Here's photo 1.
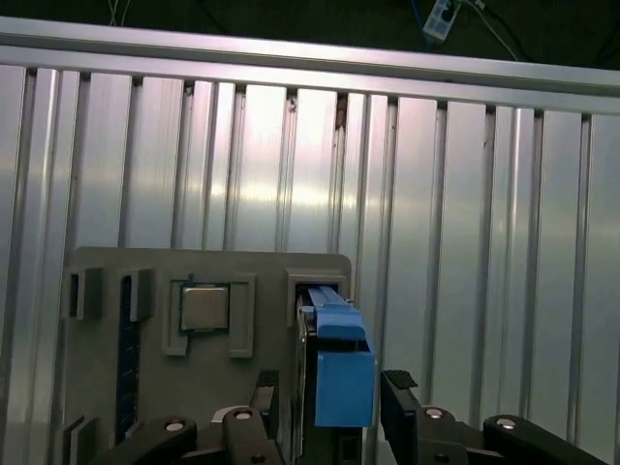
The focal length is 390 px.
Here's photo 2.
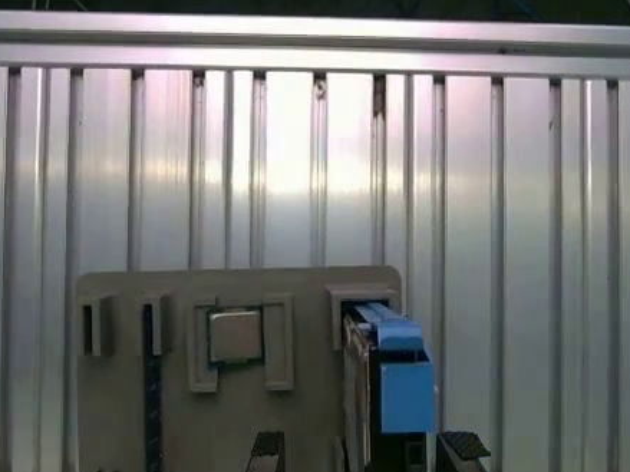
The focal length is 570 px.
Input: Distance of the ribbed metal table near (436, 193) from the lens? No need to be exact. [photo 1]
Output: 31 cm, roughly.
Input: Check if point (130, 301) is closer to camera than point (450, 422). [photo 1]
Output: No.
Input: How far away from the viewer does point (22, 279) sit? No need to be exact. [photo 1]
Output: Point (22, 279) sits about 29 cm away.
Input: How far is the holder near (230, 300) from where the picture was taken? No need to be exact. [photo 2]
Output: Approximately 36 cm.
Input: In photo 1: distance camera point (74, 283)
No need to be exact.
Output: The camera is 26 cm from point (74, 283).
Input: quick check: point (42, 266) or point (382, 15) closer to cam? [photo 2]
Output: point (42, 266)
